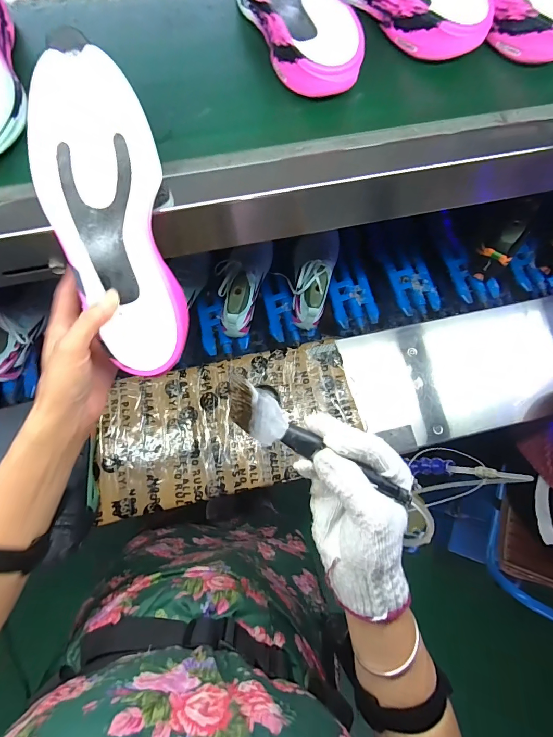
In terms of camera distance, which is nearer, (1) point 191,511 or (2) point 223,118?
(2) point 223,118

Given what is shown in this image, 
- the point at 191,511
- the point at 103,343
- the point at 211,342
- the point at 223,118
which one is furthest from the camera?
the point at 191,511

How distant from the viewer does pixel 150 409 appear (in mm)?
667

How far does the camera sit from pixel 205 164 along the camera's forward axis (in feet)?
1.19

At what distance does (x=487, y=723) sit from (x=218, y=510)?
1055mm

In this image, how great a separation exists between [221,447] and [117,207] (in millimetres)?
441

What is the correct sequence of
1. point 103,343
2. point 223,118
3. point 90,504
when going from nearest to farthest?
point 103,343 < point 223,118 < point 90,504

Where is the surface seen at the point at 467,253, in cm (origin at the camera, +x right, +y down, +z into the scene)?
(42.5, -25.5, 80.9)

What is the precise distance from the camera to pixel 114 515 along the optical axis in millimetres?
624

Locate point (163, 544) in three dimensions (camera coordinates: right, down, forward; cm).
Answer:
(-18.9, 29.4, 60.9)

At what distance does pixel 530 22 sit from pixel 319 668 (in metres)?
0.71

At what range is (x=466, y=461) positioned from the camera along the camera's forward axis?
54.9 cm

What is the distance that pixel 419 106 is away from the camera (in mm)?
452

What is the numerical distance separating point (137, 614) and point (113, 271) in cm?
33.9

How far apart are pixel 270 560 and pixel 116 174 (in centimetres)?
55.2

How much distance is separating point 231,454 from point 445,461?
1.145ft

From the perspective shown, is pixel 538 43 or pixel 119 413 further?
pixel 119 413

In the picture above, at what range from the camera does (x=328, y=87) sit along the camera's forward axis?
363mm

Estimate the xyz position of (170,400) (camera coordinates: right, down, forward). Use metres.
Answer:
(-0.195, 0.059, 0.671)

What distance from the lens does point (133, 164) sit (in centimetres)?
31.2

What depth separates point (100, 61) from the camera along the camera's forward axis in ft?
0.93

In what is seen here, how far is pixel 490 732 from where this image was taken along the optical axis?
3.669 ft

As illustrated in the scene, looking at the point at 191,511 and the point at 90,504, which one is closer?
the point at 90,504
